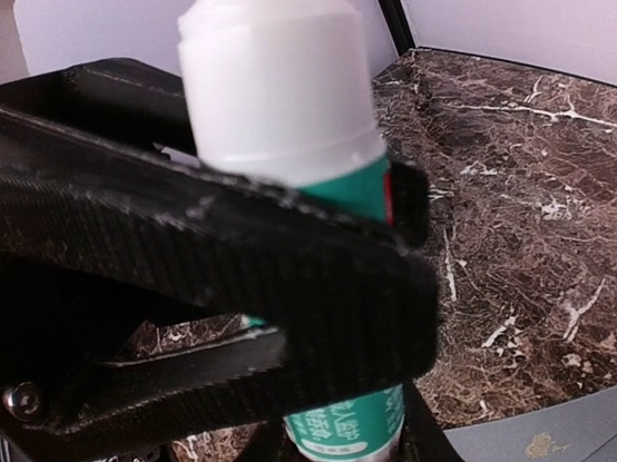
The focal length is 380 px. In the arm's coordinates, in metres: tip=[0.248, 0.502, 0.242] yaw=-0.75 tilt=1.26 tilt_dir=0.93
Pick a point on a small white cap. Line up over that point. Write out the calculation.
Small white cap: at (273, 50)
Spot straight below the gripper: (347, 389)
Offset right in the image ≈ 0.023 m, ignoring height (the point only appears left of the landing spot because of the viewpoint)
Offset up in the image ≈ 0.003 m
Image right, in the arm's axes = (cos(yaw), sin(yaw)) = (cos(-0.75), sin(-0.75)) = (0.732, -0.682)
Image up, in the arm's axes = (-sin(yaw), cos(yaw)) = (0.682, 0.732)
Move = offset right × image right + offset up × image up = 0.023 × (0.732, -0.682) + 0.003 × (0.682, 0.732) = (0.019, -0.013) m
Goal = tip + move = (0.248, 0.502) + (0.019, -0.013) = (0.267, 0.489) m
Distance to move = √(0.019² + (-0.013)²) = 0.023 m
Lined up before moving (within 0.02 m)? 0.023 ≥ 0.02, so no
